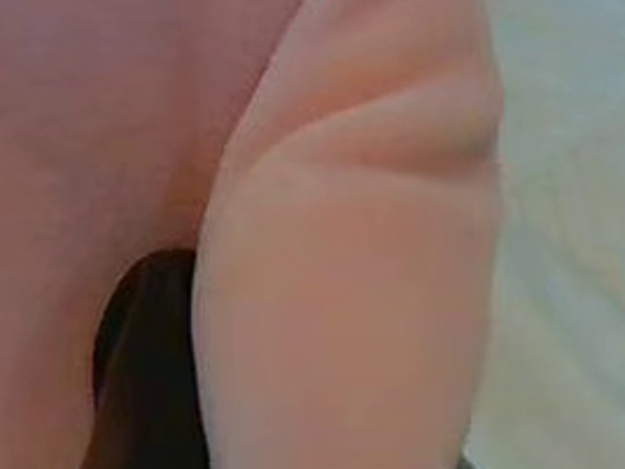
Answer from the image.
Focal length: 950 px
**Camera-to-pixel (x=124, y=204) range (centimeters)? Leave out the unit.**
9.2

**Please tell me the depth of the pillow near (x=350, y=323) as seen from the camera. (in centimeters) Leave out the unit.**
6.8

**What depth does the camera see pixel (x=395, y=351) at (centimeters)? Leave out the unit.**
6.7

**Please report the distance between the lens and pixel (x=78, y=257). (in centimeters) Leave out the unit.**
9.1

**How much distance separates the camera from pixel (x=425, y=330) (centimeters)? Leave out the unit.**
7.0

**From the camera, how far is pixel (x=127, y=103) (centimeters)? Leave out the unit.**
9.2

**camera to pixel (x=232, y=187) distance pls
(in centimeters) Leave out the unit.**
7.9

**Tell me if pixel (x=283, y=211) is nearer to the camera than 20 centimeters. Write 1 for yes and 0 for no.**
1

